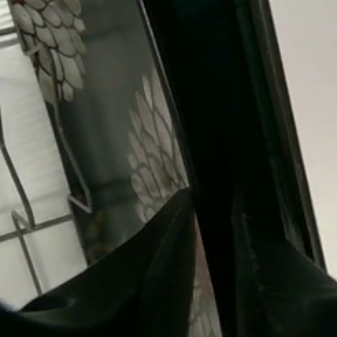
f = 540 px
What's the z-distance of pixel (26,21) from the camera? Round it.
29cm
Is the separation between pixel (153,6) and the camera under 29cm?
Yes
In this picture, how far from the camera is pixel (210,9)? Round it.
13cm
Looking at this photo, is pixel (173,44) or pixel (41,180) farther from where the picture was taken?
Pixel (41,180)
Could you estimate how far pixel (133,6) is from the camera? Round it.
13cm
What is the distance between the camera and pixel (198,238)? Round it.
13cm
Roughly how far is pixel (41,180) from pixel (173,44) in the actual scene? Round it.
23cm
